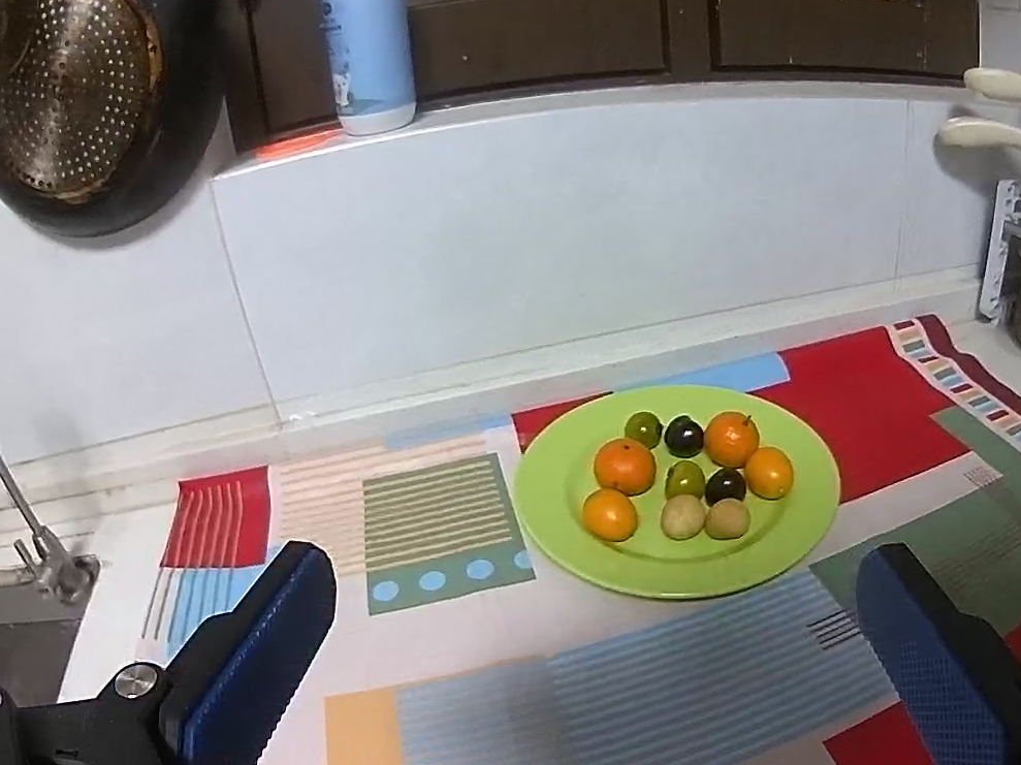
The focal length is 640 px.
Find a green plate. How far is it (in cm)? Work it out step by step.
Location: (553, 479)
Endpoints: (513, 492), (838, 492)
Apparent span = 838 - 513 = 325 px
Actual span ≈ 21.3 cm
Distance from the camera = focal length × actual span / apparent span = 640 × 21.3 / 325 = 41.9 cm
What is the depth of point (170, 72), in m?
0.293
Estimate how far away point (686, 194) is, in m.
0.478
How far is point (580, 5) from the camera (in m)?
0.448
